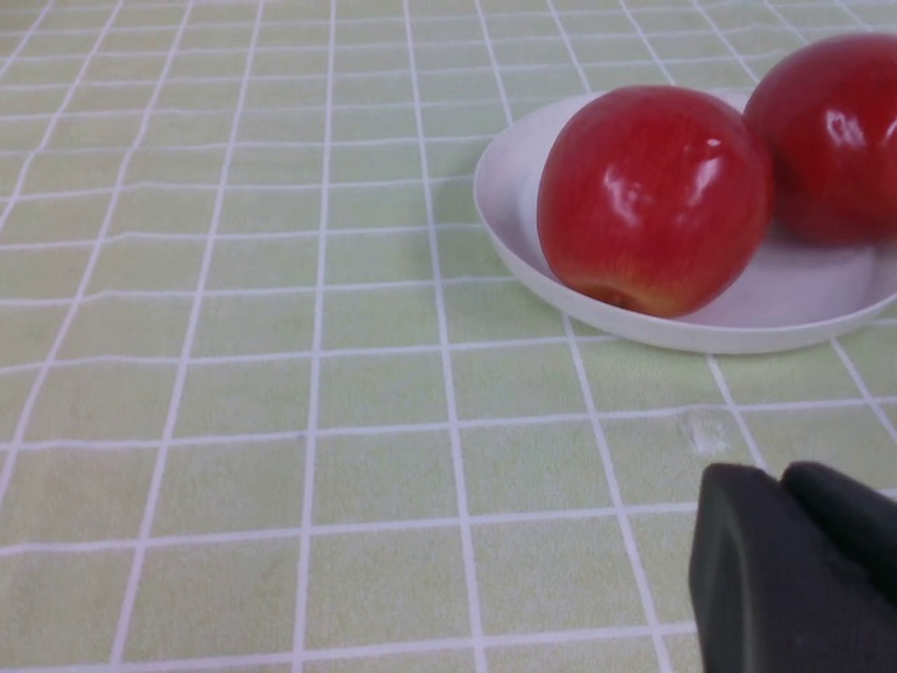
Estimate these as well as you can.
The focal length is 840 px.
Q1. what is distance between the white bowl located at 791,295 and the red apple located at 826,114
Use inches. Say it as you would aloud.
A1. three inches

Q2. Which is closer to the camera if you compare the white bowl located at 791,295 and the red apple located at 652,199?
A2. the red apple

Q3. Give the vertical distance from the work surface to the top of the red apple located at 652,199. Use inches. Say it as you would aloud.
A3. three inches

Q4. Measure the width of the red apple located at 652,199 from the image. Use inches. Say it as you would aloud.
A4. three inches

